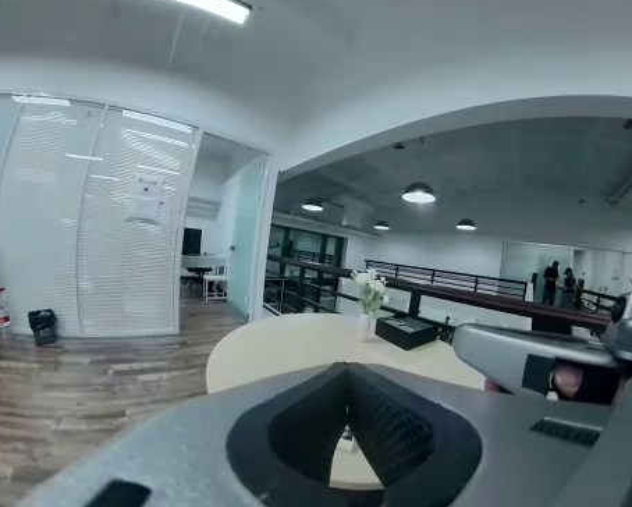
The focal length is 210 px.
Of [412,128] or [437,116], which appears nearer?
[437,116]

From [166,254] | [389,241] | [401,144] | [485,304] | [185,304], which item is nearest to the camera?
[485,304]

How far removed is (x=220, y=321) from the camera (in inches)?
107.81

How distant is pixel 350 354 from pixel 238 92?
295.2 centimetres

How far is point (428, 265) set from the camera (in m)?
5.965

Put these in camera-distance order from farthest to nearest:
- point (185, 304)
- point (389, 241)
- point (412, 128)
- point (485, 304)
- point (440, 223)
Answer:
point (389, 241), point (440, 223), point (185, 304), point (412, 128), point (485, 304)

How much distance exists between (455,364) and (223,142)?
3044 millimetres

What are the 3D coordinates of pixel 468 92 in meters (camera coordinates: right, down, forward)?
(0.916, -1.033, 0.924)

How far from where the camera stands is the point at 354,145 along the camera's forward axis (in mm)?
1761

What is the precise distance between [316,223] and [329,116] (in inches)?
144.63

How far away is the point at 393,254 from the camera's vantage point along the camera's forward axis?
6853 mm

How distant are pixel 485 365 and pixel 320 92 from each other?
2.909 metres

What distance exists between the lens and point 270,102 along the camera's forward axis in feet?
7.938

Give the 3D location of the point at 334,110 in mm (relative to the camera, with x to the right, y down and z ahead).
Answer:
(163, -1497, 1961)

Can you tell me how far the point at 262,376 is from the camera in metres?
0.549

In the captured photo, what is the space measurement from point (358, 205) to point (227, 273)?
393.0 centimetres

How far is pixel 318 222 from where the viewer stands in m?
5.631

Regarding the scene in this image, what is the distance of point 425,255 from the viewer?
604.1 cm

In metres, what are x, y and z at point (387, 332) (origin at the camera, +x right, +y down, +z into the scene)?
(0.315, 0.353, 0.862)

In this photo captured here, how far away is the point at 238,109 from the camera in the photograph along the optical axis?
2.229m

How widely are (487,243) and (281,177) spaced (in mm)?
5545

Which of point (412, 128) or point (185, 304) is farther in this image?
point (185, 304)

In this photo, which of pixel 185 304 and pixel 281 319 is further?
pixel 185 304
